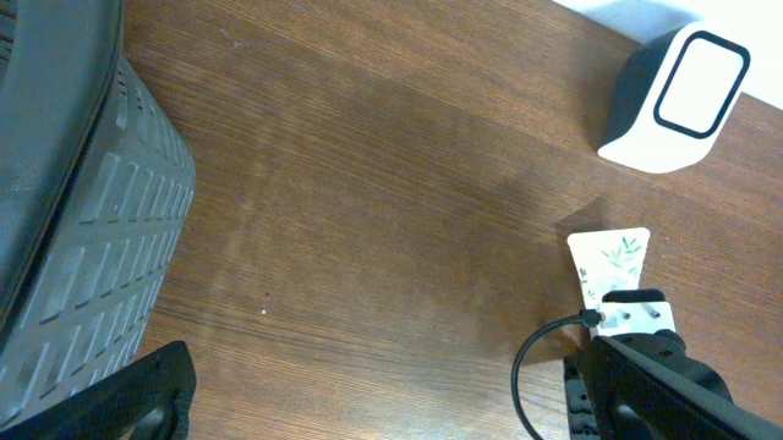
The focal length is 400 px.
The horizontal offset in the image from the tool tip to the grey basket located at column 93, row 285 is 12.7 cm left.
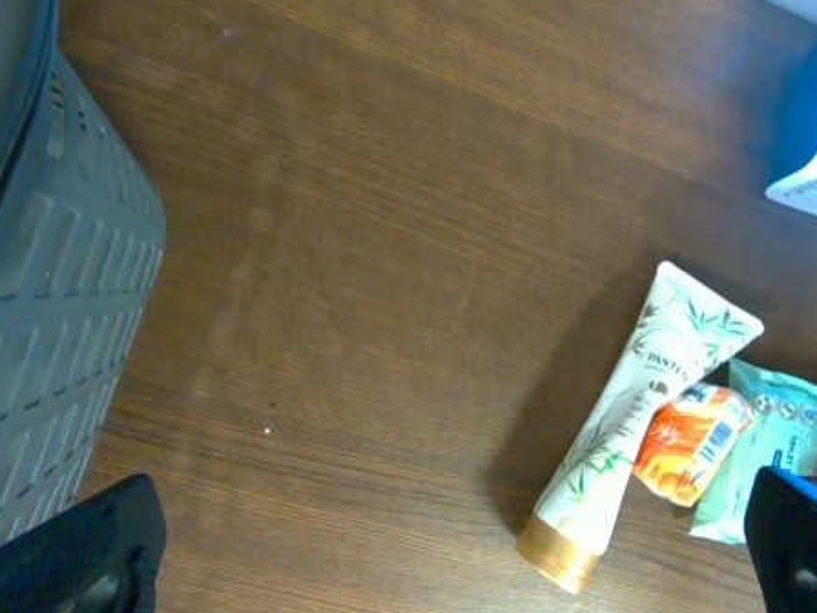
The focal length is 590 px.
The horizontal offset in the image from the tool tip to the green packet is 22.1 cm right.
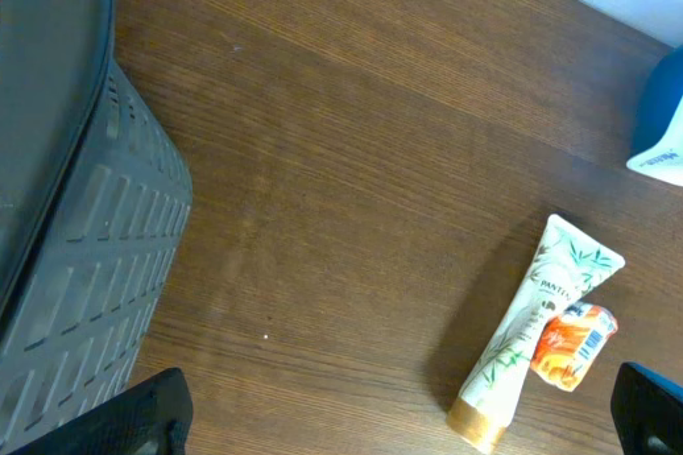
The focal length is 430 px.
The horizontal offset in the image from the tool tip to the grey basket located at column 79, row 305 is 12.6 cm left.
